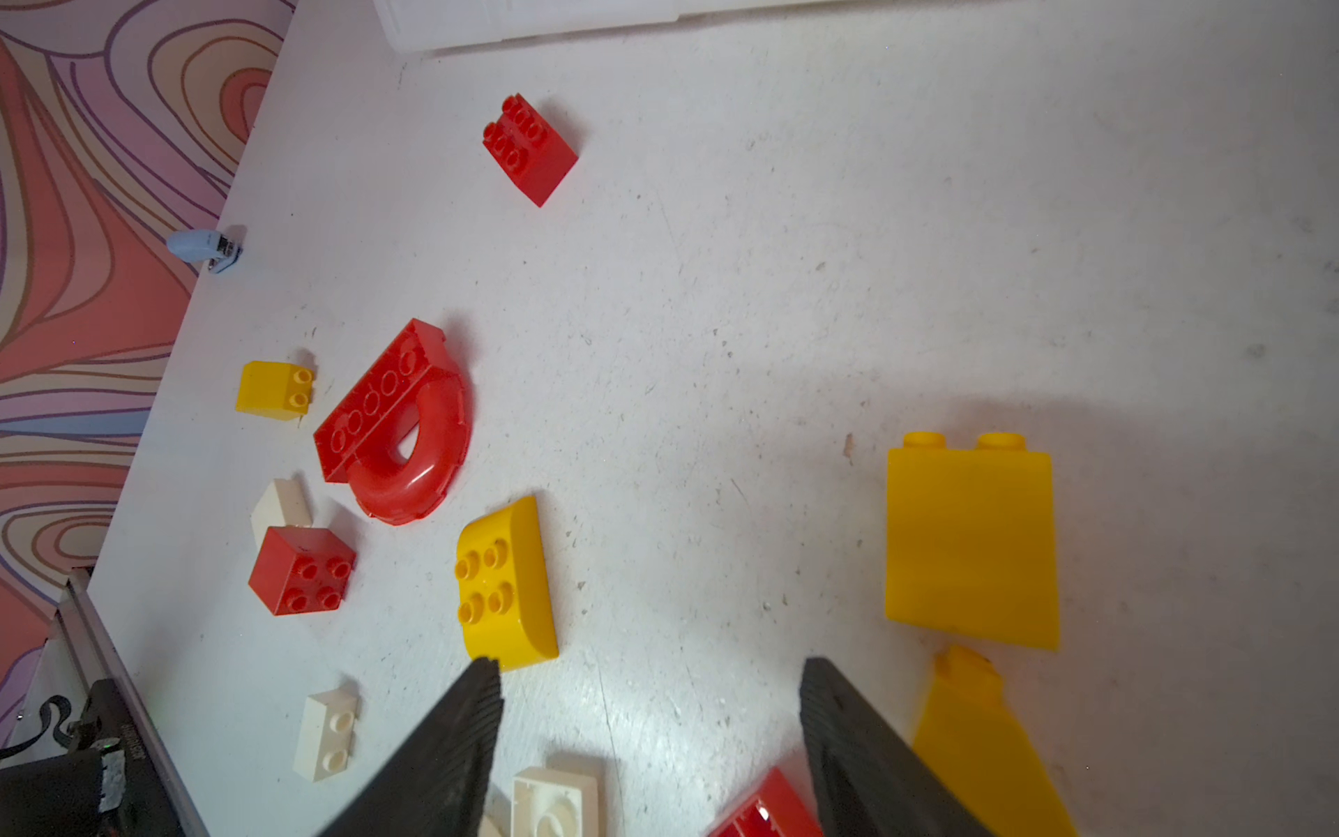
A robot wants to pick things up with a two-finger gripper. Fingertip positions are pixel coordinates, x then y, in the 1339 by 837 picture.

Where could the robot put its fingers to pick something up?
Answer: [[504, 197], [567, 114]]

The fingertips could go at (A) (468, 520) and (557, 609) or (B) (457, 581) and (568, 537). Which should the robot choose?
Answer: B

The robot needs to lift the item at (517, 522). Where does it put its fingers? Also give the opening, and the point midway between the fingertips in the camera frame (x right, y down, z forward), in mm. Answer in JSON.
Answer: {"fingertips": [[501, 487], [538, 702]], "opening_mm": 86, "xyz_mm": [-55, 67, 202]}

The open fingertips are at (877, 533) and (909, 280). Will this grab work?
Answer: No

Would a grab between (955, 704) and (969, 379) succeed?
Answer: Yes

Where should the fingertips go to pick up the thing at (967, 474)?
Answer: [[849, 522], [1092, 545]]

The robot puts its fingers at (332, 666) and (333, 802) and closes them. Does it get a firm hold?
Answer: Yes

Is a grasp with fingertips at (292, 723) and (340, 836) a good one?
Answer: No

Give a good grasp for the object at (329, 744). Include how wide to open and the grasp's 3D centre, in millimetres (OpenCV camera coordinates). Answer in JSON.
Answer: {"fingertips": [[312, 681], [363, 794]], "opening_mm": 70, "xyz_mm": [-160, 153, 242]}

